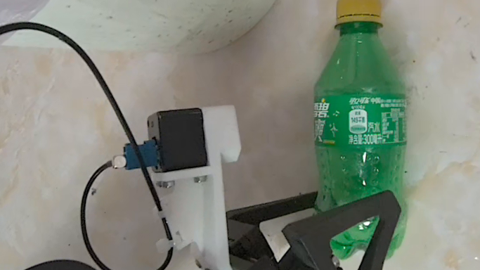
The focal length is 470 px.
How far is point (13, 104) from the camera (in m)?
0.550
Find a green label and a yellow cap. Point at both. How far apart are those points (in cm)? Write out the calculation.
Green label: pixel (355, 119), depth ≈ 29.2 cm
Yellow cap: pixel (360, 8), depth ≈ 30.9 cm
Difference across the image ≈ 6.8 cm
Depth difference = 30.9 - 29.2 = 1.7 cm
Total distance = √(difference across the image² + depth difference²) = √(6.8² + 1.7²) = 7.0 cm
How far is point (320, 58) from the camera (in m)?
0.369
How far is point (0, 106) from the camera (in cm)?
56.2
